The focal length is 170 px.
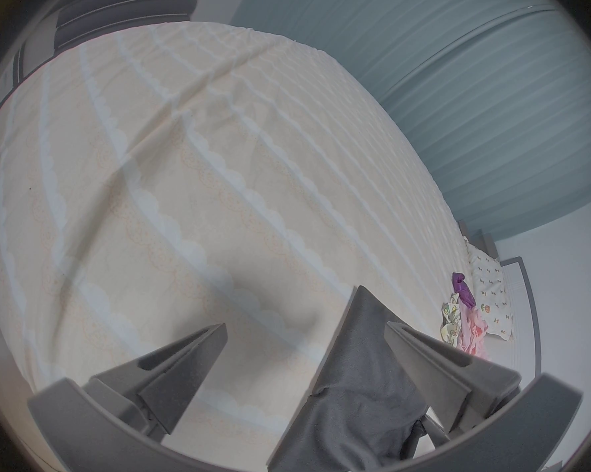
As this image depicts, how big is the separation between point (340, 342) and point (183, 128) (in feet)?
0.884

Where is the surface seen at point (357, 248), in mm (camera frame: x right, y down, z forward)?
(85, 17, 226)

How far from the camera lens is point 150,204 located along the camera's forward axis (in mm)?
114

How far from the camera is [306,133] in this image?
255 mm

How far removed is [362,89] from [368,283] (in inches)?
40.48

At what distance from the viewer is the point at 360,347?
0.150m

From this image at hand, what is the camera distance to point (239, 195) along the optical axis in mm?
159

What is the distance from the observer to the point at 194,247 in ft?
0.409

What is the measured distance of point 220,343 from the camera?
0.271ft

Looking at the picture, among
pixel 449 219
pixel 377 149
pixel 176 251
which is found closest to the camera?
pixel 176 251

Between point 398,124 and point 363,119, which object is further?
point 398,124

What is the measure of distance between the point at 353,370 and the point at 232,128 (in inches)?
11.51

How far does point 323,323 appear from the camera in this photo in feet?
0.526

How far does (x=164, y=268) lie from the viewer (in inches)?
4.23

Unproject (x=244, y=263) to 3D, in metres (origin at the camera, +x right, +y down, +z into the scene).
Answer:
(-0.044, 0.023, 0.142)

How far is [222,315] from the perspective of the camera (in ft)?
0.387

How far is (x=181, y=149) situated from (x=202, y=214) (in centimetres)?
7.2

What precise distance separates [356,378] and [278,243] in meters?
0.155

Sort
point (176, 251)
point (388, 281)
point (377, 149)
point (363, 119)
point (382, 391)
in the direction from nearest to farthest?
point (176, 251)
point (382, 391)
point (388, 281)
point (377, 149)
point (363, 119)

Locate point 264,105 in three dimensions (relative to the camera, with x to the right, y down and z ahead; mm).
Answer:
(-48, -199, 225)

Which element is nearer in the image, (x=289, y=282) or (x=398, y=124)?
(x=289, y=282)

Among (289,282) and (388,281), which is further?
(388,281)

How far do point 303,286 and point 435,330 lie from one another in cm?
38.7
